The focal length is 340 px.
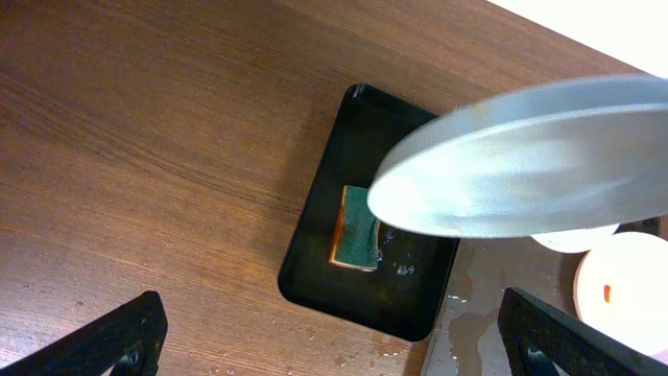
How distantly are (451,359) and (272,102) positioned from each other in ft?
1.295

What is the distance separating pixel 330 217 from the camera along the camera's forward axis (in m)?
0.420

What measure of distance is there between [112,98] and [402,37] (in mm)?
388

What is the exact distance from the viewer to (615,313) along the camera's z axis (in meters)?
0.476

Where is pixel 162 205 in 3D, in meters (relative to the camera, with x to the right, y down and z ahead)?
(-0.198, 0.019, 0.385)

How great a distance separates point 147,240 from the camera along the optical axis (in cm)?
37.6

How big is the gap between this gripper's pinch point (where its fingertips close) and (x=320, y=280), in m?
0.320

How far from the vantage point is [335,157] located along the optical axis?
43.4cm

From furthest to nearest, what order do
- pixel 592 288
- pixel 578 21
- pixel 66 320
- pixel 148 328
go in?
1. pixel 578 21
2. pixel 592 288
3. pixel 66 320
4. pixel 148 328

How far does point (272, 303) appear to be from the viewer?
1.286 feet

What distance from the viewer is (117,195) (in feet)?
1.238

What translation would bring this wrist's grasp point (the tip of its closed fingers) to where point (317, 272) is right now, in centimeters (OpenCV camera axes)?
(-2.1, 6.6, 31.1)

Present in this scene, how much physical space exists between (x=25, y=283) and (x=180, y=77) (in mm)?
276

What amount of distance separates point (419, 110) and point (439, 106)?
6.2 centimetres

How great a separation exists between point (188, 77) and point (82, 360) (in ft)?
1.355

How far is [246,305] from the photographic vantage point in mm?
386

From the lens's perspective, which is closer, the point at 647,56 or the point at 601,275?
the point at 601,275

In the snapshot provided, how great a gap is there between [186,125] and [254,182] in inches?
4.16

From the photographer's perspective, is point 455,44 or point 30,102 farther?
point 455,44

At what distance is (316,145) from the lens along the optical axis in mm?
435

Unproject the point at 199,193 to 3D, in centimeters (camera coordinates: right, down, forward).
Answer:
(-15.9, 0.6, 39.6)

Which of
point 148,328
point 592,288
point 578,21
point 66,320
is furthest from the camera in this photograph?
point 578,21

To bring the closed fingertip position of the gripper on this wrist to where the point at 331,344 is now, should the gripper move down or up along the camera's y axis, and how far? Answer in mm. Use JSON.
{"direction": "down", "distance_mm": 149}

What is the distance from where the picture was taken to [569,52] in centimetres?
54.6

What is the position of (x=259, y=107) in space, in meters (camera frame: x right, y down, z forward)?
(-0.097, -0.103, 0.428)

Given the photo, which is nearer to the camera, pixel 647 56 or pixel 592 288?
pixel 592 288

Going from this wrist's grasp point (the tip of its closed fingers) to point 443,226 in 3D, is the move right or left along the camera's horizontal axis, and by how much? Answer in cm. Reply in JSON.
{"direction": "right", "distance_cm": 8.7}
